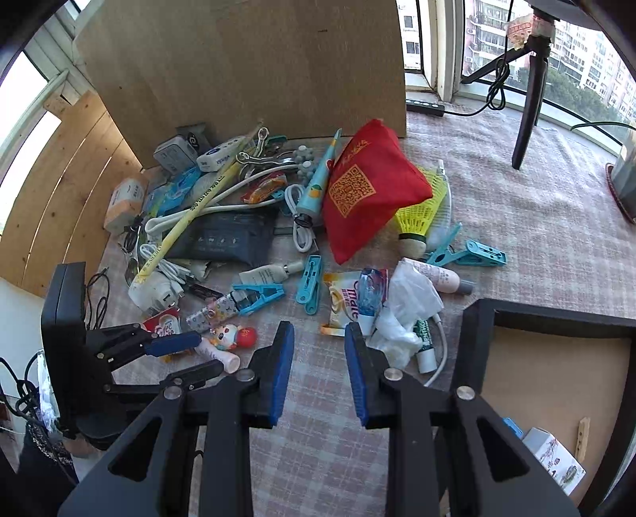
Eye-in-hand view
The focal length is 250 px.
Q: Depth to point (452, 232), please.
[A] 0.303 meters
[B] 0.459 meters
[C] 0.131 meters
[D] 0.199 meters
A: D
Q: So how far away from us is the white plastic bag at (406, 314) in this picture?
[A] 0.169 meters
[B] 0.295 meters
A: A
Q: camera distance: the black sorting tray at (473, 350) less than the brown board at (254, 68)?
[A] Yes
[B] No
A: A
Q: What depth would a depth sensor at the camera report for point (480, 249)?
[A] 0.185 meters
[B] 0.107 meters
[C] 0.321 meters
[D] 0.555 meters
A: A
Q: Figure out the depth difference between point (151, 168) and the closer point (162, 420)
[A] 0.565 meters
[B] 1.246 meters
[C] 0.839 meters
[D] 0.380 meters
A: D
